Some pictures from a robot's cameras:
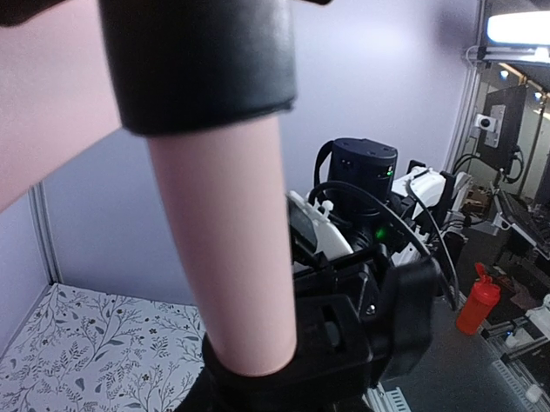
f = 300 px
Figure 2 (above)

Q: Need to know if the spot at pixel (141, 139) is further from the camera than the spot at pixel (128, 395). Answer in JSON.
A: {"result": true}
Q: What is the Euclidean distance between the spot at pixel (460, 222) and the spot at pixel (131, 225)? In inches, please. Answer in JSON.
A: {"result_in": 34.1}
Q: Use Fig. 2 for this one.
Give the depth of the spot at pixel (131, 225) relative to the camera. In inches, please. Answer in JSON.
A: {"result_in": 25.4}
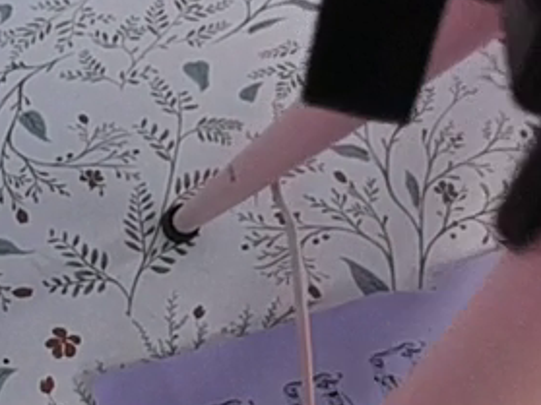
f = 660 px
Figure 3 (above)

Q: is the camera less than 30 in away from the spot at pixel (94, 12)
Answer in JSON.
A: {"result": true}
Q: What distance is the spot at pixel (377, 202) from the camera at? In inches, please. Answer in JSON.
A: {"result_in": 15.4}
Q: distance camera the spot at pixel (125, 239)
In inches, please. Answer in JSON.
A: {"result_in": 13.7}
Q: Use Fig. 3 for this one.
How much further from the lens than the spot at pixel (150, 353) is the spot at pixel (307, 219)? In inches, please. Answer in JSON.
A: {"result_in": 2.6}
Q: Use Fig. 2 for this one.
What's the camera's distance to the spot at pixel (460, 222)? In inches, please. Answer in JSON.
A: {"result_in": 28.6}
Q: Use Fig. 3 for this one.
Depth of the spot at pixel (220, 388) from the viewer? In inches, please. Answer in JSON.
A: {"result_in": 11.9}
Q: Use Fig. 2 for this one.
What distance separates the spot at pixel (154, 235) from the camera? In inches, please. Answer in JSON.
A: {"result_in": 26.0}
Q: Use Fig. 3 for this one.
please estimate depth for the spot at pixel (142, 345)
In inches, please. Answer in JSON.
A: {"result_in": 12.2}
